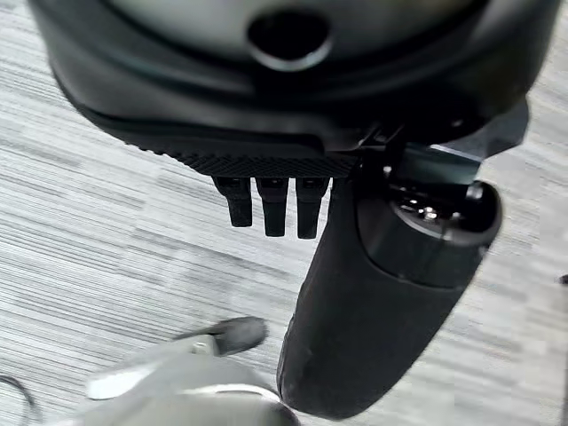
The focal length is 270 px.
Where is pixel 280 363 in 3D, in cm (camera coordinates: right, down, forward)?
(-0.7, 5.5, 10.6)

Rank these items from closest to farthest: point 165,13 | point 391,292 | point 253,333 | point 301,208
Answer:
point 165,13 → point 391,292 → point 301,208 → point 253,333

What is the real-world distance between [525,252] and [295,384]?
85.6cm

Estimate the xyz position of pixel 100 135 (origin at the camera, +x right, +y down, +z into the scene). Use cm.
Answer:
(-41.1, -18.5, 56.0)

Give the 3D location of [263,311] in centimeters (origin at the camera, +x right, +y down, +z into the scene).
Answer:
(-7.4, 18.7, 57.6)

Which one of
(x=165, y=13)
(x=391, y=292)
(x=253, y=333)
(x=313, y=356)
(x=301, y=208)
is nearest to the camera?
(x=165, y=13)

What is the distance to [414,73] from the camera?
4.7 cm

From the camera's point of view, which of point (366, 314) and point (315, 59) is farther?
point (366, 314)

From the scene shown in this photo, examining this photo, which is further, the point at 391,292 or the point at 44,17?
the point at 391,292

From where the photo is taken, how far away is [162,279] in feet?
1.806

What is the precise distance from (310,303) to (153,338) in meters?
0.575

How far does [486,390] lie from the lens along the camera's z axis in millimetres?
642

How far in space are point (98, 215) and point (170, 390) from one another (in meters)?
0.481

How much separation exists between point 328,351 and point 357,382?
13 millimetres

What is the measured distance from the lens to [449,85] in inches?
1.93

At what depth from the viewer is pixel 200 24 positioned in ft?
0.135

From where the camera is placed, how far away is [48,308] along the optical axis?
513mm

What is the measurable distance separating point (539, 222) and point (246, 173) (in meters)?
0.922

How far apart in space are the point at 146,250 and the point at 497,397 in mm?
876

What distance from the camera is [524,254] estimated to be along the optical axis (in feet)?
2.305

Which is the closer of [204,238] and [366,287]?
[366,287]

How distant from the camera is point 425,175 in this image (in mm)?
61

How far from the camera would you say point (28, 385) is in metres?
0.494
